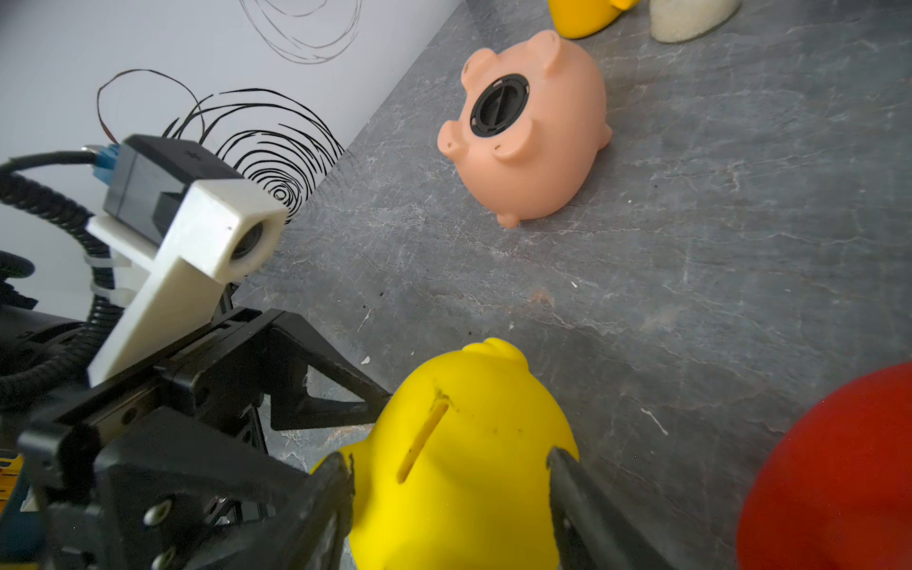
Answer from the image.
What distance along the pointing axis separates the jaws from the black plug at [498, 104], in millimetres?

Roughly 180 millimetres ahead of the tips.

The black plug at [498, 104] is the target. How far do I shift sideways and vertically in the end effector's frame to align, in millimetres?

The gripper should go 34 millimetres right and 93 millimetres up.

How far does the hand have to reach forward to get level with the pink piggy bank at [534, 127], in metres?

0.140 metres.

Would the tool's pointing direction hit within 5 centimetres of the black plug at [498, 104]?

No

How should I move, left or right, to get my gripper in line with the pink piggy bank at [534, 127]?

Looks like right.

